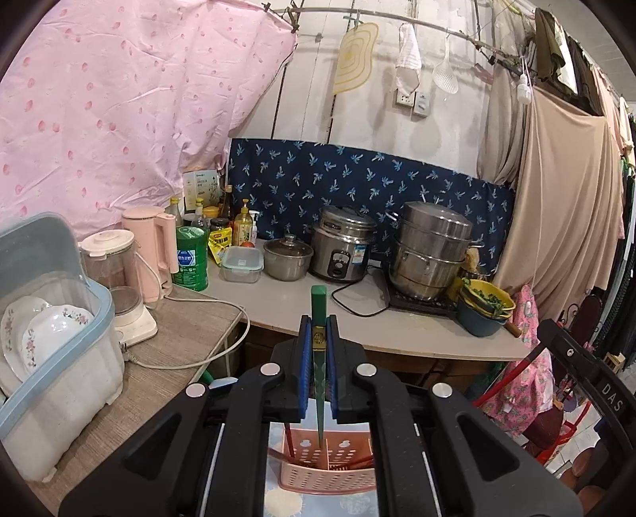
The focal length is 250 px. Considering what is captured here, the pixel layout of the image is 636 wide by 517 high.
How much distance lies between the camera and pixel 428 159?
3.538 feet

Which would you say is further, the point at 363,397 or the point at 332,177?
the point at 332,177

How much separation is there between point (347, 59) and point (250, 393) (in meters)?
1.161

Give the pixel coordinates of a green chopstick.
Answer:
[318, 314]

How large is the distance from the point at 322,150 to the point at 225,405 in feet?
3.615

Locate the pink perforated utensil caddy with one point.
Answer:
[326, 475]

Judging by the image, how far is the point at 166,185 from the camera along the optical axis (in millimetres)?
723

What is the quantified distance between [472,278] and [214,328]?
37.19 inches

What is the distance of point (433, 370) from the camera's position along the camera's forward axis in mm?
808

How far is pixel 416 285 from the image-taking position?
811 millimetres

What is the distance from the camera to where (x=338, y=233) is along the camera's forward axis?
0.875 meters

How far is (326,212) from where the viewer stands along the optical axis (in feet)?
2.934

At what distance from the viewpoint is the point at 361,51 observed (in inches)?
28.60

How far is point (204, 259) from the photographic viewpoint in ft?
2.307

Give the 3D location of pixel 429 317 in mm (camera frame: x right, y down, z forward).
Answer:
(402, 217, 810)

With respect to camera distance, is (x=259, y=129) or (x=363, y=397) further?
(x=259, y=129)

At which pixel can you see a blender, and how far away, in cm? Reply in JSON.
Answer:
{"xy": [119, 278], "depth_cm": 41.7}

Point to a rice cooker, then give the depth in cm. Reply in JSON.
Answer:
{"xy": [344, 246], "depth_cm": 87.5}

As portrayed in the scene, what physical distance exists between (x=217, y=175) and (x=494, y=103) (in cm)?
150.2

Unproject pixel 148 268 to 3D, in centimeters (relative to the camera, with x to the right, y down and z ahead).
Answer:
(-43.2, 2.6, 51.2)

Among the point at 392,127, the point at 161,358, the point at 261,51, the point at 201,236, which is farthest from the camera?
the point at 392,127
